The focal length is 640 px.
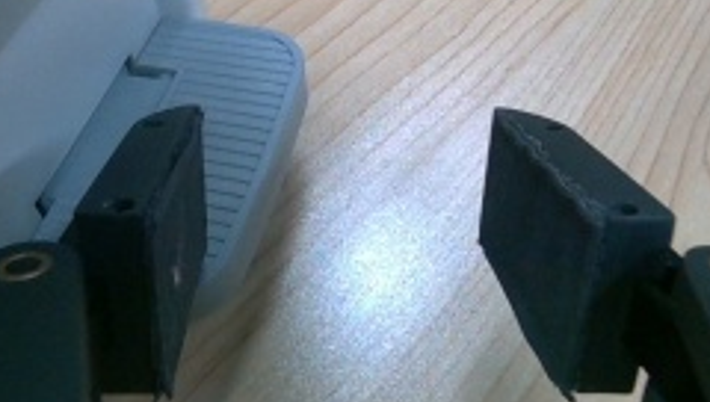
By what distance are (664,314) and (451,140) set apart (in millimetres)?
91

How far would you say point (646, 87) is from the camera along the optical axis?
0.565ft

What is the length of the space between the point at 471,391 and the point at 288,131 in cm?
6.3

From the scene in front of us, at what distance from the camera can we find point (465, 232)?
0.488 feet

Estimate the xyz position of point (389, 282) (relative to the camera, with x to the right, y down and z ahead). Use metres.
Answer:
(0.007, 0.017, 0.142)

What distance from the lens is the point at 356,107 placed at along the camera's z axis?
169 mm

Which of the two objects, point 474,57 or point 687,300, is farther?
point 474,57

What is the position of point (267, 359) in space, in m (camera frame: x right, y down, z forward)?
(-0.018, 0.032, 0.132)

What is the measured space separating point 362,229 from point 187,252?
0.063 metres

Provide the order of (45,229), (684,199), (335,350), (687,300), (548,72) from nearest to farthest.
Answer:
(687,300) < (45,229) < (335,350) < (684,199) < (548,72)

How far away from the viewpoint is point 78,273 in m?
0.071

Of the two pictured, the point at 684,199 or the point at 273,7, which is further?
the point at 273,7

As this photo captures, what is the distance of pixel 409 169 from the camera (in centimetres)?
15.8

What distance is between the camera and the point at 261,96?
0.133 metres

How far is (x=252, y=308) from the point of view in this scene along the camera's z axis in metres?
0.138

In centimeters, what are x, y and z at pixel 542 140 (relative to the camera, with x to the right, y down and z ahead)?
(2.8, -0.9, 9.8)

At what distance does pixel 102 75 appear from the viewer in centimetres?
12.4

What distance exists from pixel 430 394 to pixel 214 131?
0.068 m

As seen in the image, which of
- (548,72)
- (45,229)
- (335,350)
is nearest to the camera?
(45,229)

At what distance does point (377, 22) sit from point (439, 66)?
2.5 centimetres

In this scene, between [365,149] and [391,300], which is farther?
[365,149]

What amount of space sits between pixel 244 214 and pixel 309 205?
4.2cm

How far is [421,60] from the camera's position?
0.583 ft
